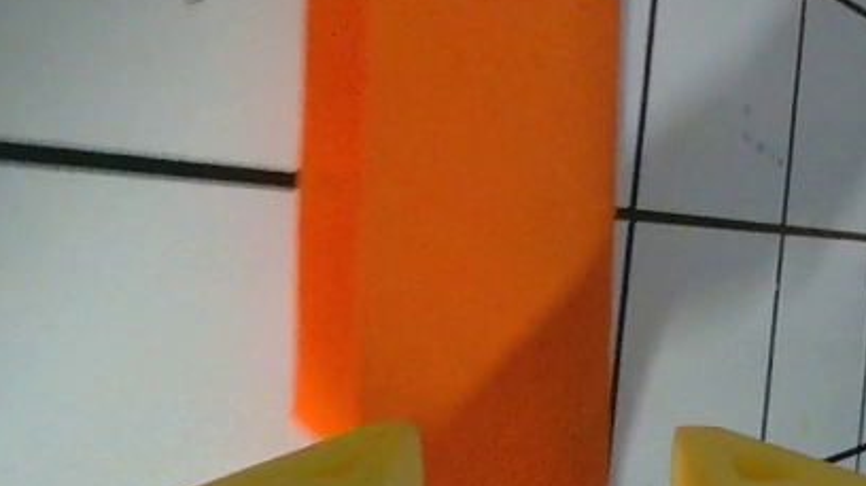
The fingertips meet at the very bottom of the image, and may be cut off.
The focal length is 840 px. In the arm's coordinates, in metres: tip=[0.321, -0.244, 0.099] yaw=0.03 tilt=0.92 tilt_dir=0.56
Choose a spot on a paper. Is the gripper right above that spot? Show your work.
Paper: at (472, 219)
Spot straight below the gripper: (173, 332)
Offset right in the image: about 0.066 m
Offset up in the image: about 0.015 m
Image right, in the arm's axes = (cos(yaw), sin(yaw)) = (cos(0.03), sin(0.03)) = (1.000, 0.030)
Image up, in the arm's axes = (-sin(yaw), cos(yaw)) = (-0.030, 1.000)
Move = offset right * image right + offset up * image up = 0.066 * (1.000, 0.030) + 0.015 * (-0.030, 1.000) = (0.066, 0.017) m
New position = tip + move = (0.321, -0.244) + (0.066, 0.017) = (0.387, -0.227) m
Distance to move = sqrt(0.066^2 + 0.017^2) = 0.068 m
Lined up (within 0.02 m)? 0.068 >= 0.02, so no
